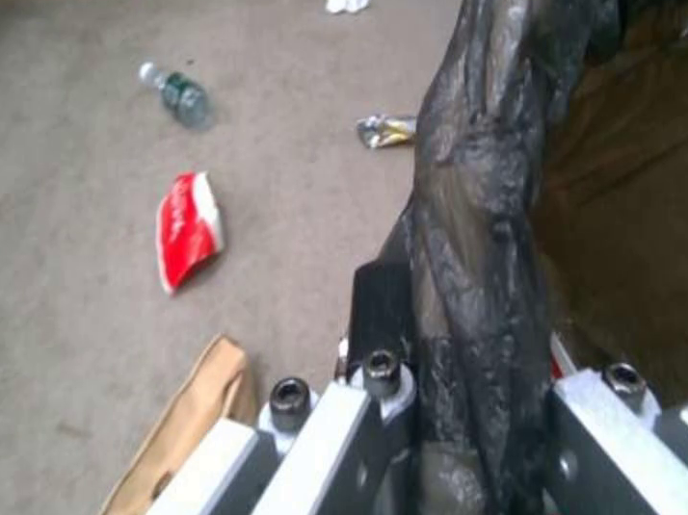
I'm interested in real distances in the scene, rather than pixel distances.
Q1. Next, the distance between the spot at pixel [145, 336] and the spot at pixel [18, 130].
A1. 50.0cm

Q2. How far is the spot at pixel [435, 16] from me, looking through this camera?
A2. 110.4cm

Q3. The spot at pixel [6, 40] from the spot at pixel [25, 469], distance?
A3. 83.0cm

Q4. Camera distance of the spot at pixel [18, 130]?
A4. 92.1cm

Q5. How much distance lies between the spot at pixel [435, 16] and the spot at pixel [412, 10], point to point?
A5. 5.7cm

